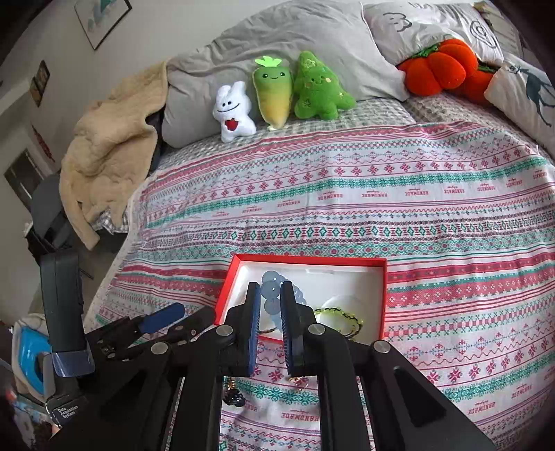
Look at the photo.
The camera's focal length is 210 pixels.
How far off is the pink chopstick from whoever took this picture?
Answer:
This image doesn't seem to have a pink chopstick in it.
Give me the depth of point (174,173).
Answer:
52.9 cm
Which is farther from the spot the photo was taken from, the beige blanket or point (385,251)?
Answer:
The beige blanket
Could you estimate how far point (310,398) is from the camera?
Answer:
17.1 cm
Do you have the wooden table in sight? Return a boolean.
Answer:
False
